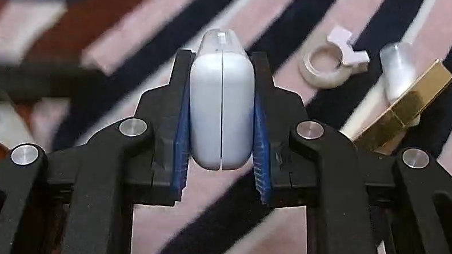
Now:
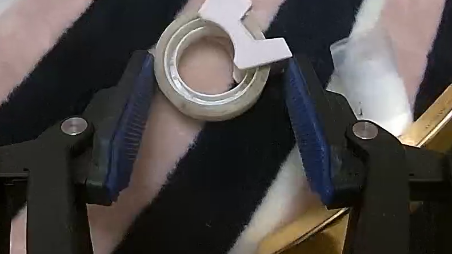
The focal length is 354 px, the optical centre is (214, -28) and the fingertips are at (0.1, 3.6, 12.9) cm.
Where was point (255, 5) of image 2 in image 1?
[352, 34]
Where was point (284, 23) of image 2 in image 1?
[364, 43]
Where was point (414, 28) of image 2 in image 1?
[434, 47]
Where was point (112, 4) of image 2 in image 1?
[274, 32]
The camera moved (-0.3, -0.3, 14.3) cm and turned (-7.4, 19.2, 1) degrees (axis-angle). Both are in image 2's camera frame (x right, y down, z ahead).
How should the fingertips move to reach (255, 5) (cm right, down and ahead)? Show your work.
Match in image 1: (352, 34)
Lens distortion: too large to triangulate
Depth by eye ≈ 14.4 cm
Right of the camera = (x − centre x) × depth / focal length = (255 − 214) × 14.4 / 354 = 1.7 cm
Down from the camera = (y − centre y) × depth / focal length = (5 − (-28)) × 14.4 / 354 = 1.3 cm
Offset = (right, down, depth) − fingertips = (1.7, 1.3, 14.4) − (0.1, 3.6, 12.9) = (1.6, -2.3, 1.5) cm
Between the fingers? no
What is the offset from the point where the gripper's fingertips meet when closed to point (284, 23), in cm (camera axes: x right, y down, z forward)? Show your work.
Match in image 1: (364, 43)
Lens distortion: too large to triangulate
Depth by eye ≈ 14.0 cm
Right of the camera = (x − centre x) × depth / focal length = (284 − 214) × 14.0 / 354 = 2.8 cm
Down from the camera = (y − centre y) × depth / focal length = (23 − (-28)) × 14.0 / 354 = 2.0 cm
Offset = (right, down, depth) − fingertips = (2.8, 2.0, 14.0) − (0.1, 3.6, 12.9) = (2.7, -1.6, 1.1) cm
Between the fingers? maybe
